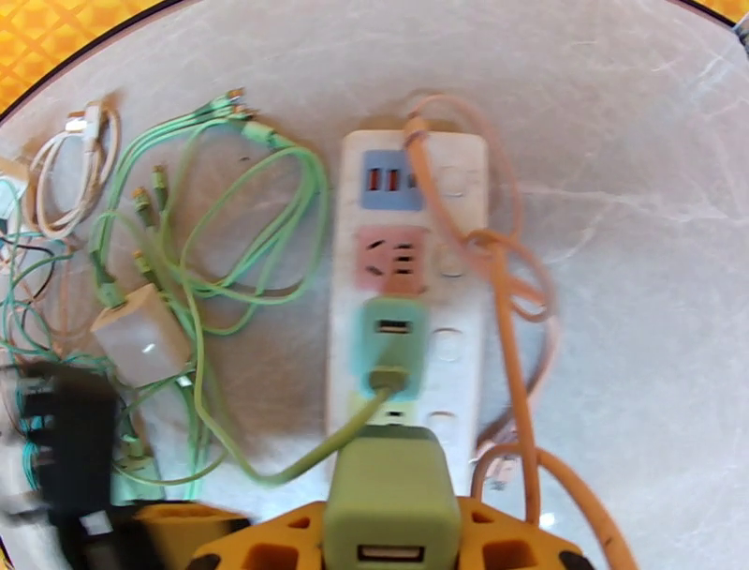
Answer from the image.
In standard image coordinates, where y grows downward, which of the white power strip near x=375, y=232 or the teal plug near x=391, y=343 has the smaller y value? Answer: The white power strip.
To get the white power strip sharp after focusing on the green adapter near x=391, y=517, would the focus have to move farther out? Answer: Yes.
Ranking the objects by how close they appear to the image's bottom edge, closest first, does the white power strip rank above the teal plug? Answer: No.
When rendering a z-buffer whose values increase with distance from the camera, which has the smaller value, the green adapter or the white power strip? Answer: The green adapter.
